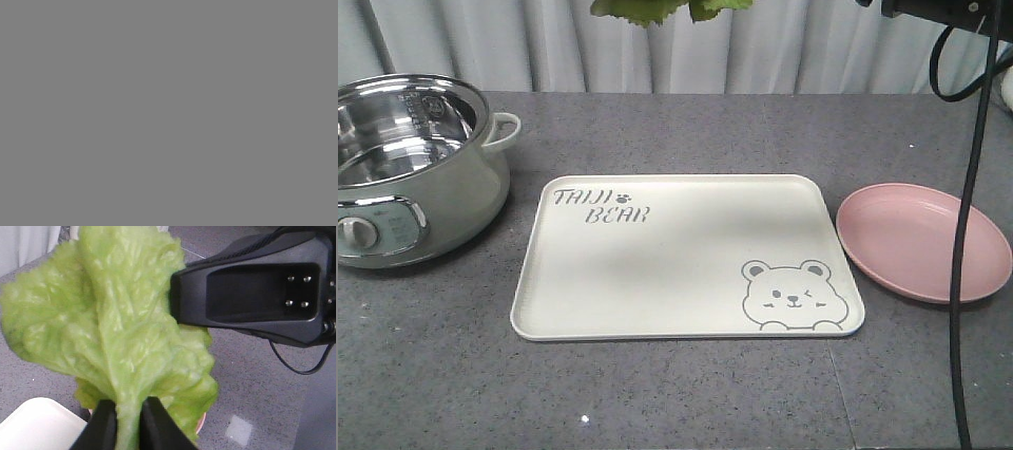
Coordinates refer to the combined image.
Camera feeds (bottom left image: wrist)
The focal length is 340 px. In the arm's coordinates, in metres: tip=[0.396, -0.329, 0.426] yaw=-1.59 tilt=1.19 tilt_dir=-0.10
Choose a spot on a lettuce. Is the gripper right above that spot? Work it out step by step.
Lettuce: pixel (113, 315)
Going straight down, the gripper lands at: (125, 420)
Offset right in the image ≈ -0.010 m
Offset up in the image ≈ 0.027 m
Image right, in the arm's axes = (cos(yaw), sin(yaw)) = (cos(-1.59), sin(-1.59)) = (-0.019, -1.000)
Image up, in the arm's axes = (-sin(yaw), cos(yaw)) = (1.000, -0.019)
Move = offset right × image right + offset up × image up = -0.010 × (-0.019, -1.000) + 0.027 × (1.000, -0.019) = (0.027, 0.009) m
Goal = tip + move = (0.396, -0.329) + (0.027, 0.009) = (0.423, -0.320) m
Length of the move = √(0.027² + 0.009²) = 0.028 m
Lined up (within 0.02 m)? 0.028 ≥ 0.02, so no
